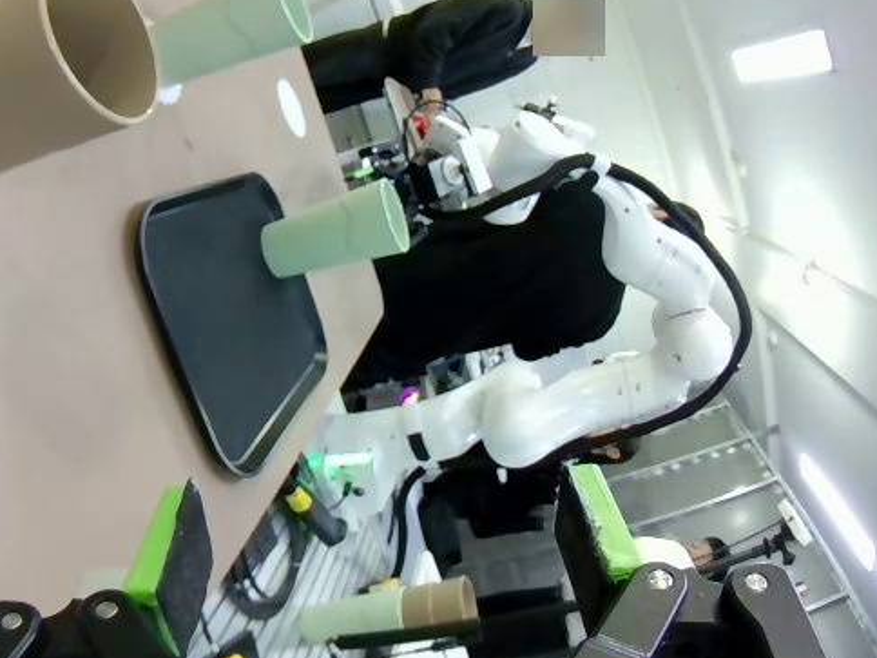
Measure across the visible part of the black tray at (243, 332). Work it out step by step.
Physical size ≈ 26.2 cm
Edges: (192, 190), (278, 435)
Apparent size = √((278 - 192)² + (435 - 190)²) = 260 px
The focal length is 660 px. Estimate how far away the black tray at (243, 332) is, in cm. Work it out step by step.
Distance = focal length × physical size / apparent size = 660 × 26.2 / 260 = 66.5 cm
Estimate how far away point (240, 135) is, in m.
0.806
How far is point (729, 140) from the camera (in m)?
3.600
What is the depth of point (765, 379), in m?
3.755
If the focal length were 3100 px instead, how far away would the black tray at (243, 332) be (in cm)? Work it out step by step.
Distance = focal length × physical size / apparent size = 3100 × 26.2 / 260 = 312.4 cm
